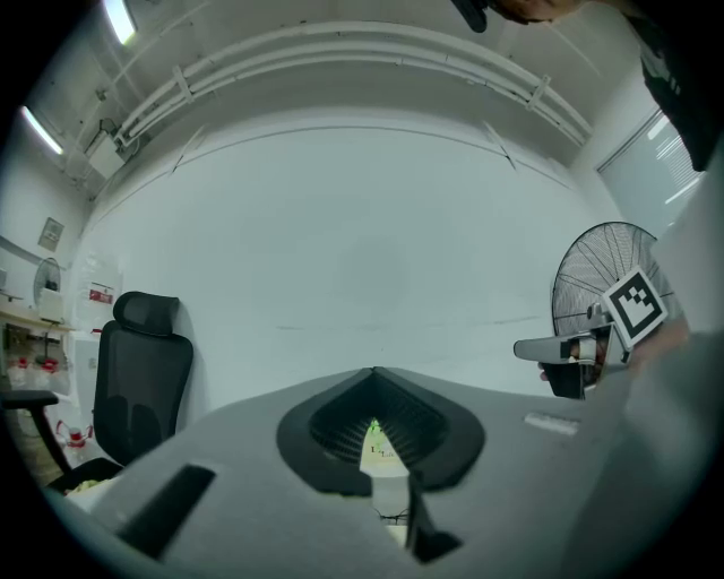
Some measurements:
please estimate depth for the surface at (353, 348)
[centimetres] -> That's 48.2 centimetres.
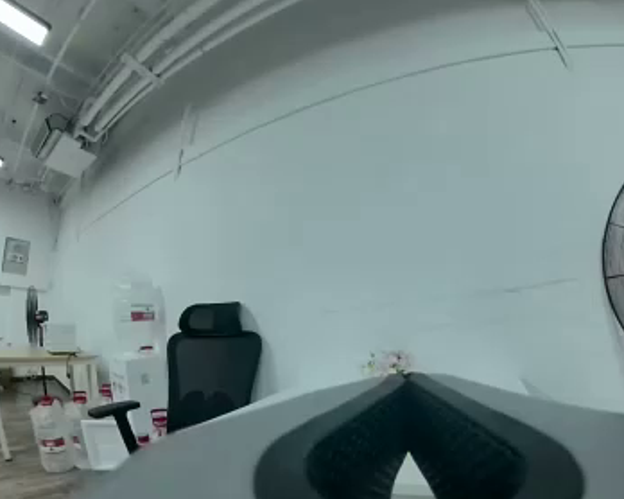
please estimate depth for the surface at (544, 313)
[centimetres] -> That's 68.9 centimetres.
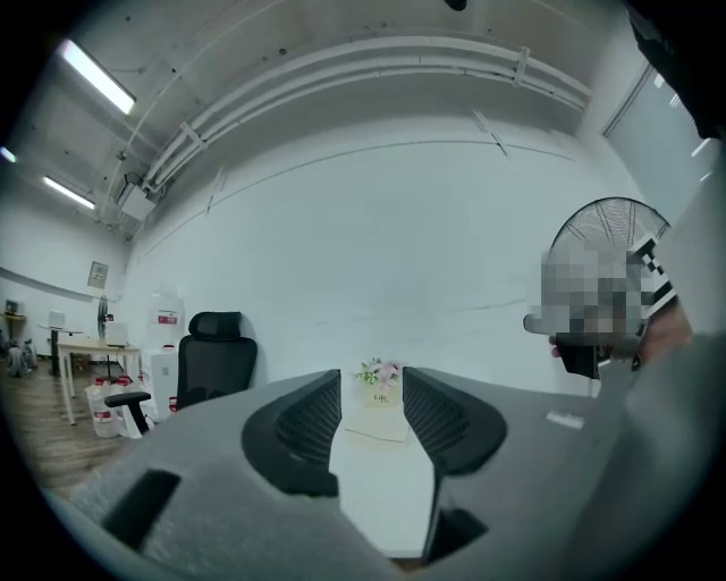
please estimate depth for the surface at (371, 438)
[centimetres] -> That's 55.2 centimetres.
